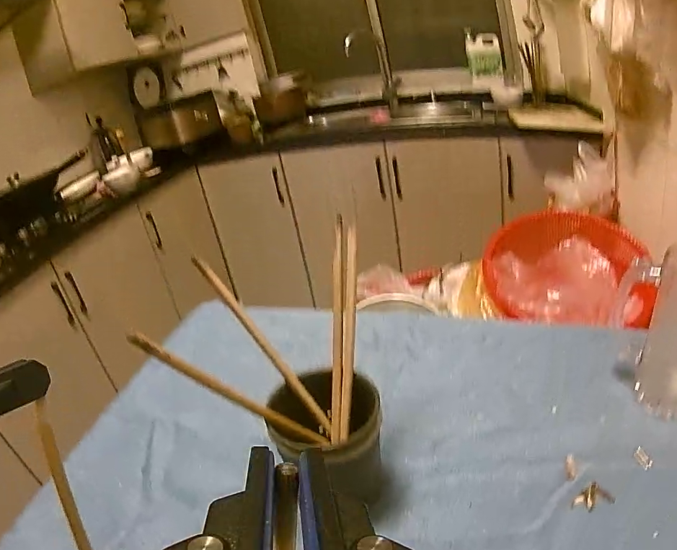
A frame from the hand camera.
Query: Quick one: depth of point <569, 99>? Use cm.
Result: approx. 145.9 centimetres
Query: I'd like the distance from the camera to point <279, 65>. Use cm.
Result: approx. 194.7 centimetres
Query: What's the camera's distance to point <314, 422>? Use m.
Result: approx. 0.326 metres
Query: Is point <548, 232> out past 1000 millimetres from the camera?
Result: no
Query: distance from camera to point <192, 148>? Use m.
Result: approx. 1.570 metres
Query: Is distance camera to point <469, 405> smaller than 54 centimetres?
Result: yes
